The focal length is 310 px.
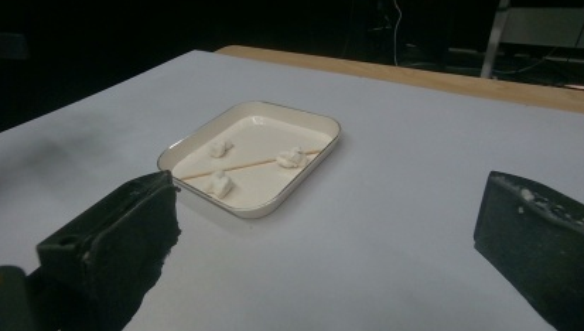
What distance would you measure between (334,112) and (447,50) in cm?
159.0

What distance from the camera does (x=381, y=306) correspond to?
0.604 ft

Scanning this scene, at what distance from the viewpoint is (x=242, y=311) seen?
19.4cm

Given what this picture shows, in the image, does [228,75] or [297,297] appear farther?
[228,75]

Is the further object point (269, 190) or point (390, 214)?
point (269, 190)

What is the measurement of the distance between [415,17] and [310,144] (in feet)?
5.578

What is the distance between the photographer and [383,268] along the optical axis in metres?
0.203

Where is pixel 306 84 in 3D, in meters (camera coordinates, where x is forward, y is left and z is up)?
(0.447, -0.021, 0.118)

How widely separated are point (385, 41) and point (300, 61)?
1.432 m

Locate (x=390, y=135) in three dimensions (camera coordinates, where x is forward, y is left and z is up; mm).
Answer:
(319, -103, 32)

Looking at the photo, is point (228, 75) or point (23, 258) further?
point (228, 75)

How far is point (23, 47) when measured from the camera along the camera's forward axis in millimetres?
283

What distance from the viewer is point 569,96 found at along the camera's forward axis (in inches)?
13.87

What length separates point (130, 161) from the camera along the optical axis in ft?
1.148

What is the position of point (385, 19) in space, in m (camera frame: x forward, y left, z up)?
(1.714, -0.524, 0.822)

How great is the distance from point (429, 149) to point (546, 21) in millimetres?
1466

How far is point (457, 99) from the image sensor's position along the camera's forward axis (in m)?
0.356

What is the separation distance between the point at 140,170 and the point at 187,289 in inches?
6.78

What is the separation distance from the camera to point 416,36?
5.663 feet

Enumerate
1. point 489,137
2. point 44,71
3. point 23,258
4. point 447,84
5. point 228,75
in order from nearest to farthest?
point 23,258
point 489,137
point 447,84
point 228,75
point 44,71

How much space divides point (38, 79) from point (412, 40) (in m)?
1.749

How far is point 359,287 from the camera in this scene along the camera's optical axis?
195 mm

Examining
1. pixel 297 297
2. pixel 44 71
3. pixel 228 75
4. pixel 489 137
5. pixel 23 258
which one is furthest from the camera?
pixel 44 71
